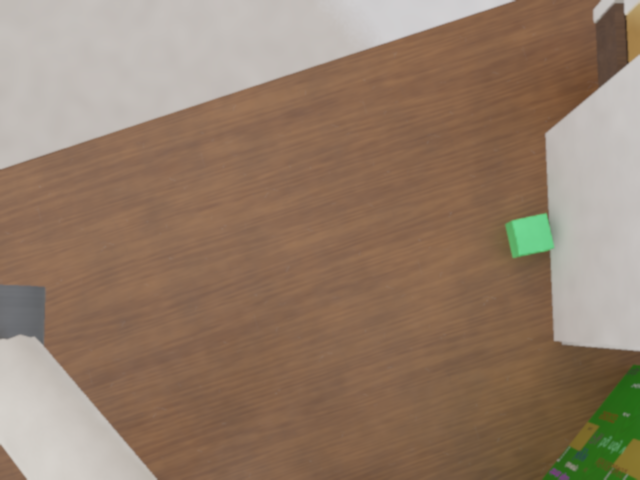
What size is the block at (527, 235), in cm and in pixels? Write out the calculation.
Physical size ≈ 3.8 cm
Opposite edges: (509, 240), (549, 231)
Size in the image = √((549 - 509)² + (240 - 231)²) = 41 px
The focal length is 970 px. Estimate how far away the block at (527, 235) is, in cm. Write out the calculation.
Depth = focal length × physical size / size in the image = 970 × 3.8 / 41 = 89.9 cm
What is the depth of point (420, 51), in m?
0.974
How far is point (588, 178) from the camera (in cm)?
81.8
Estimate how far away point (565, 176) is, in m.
0.893
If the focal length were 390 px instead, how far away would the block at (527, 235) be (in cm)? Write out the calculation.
Depth = focal length × physical size / size in the image = 390 × 3.8 / 41 = 36.1 cm
